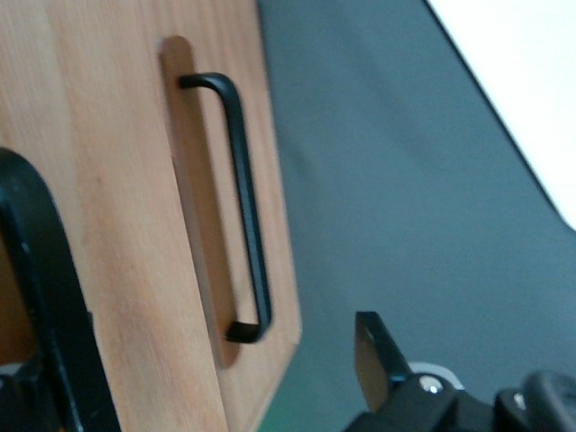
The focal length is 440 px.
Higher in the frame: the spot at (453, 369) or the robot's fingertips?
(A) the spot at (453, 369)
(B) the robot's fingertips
B

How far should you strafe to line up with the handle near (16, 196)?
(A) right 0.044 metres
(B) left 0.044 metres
B

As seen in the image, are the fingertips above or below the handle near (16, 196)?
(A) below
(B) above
A

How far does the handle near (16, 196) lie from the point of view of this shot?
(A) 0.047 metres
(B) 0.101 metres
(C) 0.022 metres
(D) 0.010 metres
B

